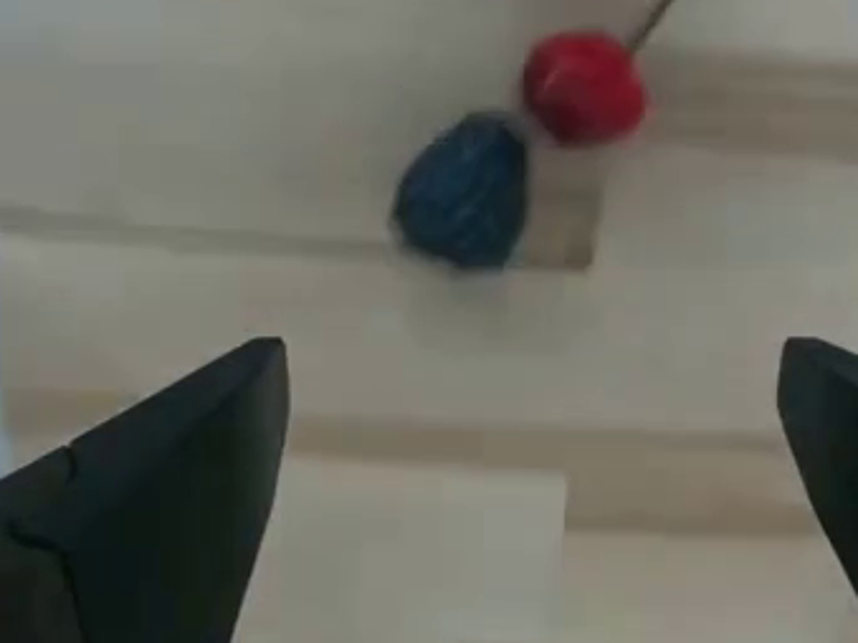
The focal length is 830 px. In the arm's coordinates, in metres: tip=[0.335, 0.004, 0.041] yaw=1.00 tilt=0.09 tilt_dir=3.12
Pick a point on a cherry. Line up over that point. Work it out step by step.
Cherry: pixel (585, 84)
Spot straight below the gripper: (552, 261)
Offset right in the image: about 0.004 m
Offset up in the image: about 0.034 m
Image right, in the arm's axes = (cos(yaw), sin(yaw)) = (cos(1.00), sin(1.00)) = (0.540, 0.841)
Image up, in the arm's axes = (-sin(yaw), cos(yaw)) = (-0.841, 0.540)
Move = offset right * image right + offset up * image up = 0.004 * (0.540, 0.841) + 0.034 * (-0.841, 0.540) = (-0.026, 0.022) m
New position = tip + move = (0.335, 0.004) + (-0.026, 0.022) = (0.309, 0.026) m
Length of the move = sqrt((-0.026)^2 + 0.022^2) = 0.034 m
Already lined up (within 0.02 m)? 0.034 >= 0.02, so no
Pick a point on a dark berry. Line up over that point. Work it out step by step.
Dark berry: pixel (464, 188)
Spot straight below the gripper: (552, 261)
Offset right in the image: about -0.015 m
Offset up in the image: about 0.016 m
Image right, in the arm's axes = (cos(yaw), sin(yaw)) = (cos(1.00), sin(1.00)) = (0.540, 0.841)
Image up, in the arm's axes = (-sin(yaw), cos(yaw)) = (-0.841, 0.540)
Move = offset right * image right + offset up * image up = -0.015 * (0.540, 0.841) + 0.016 * (-0.841, 0.540) = (-0.022, -0.004) m
New position = tip + move = (0.335, 0.004) + (-0.022, -0.004) = (0.313, 0.000) m
Length of the move = sqrt((-0.022)^2 + (-0.004)^2) = 0.022 m
Already lined up (within 0.02 m)? 0.022 >= 0.02, so no
